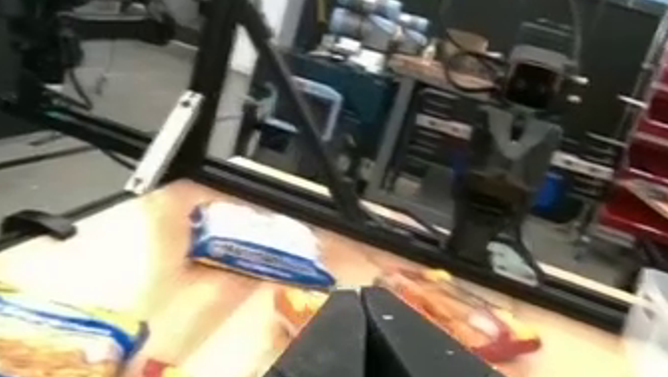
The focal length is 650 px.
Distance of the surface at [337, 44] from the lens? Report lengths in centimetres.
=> 278.6 cm
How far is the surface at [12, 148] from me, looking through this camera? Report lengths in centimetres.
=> 312.3 cm
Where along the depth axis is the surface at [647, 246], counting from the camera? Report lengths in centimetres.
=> 298.3 cm
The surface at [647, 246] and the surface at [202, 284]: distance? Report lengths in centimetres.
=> 288.0 cm
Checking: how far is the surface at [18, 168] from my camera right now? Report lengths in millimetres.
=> 2910 mm
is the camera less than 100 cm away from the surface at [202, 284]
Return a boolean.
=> true
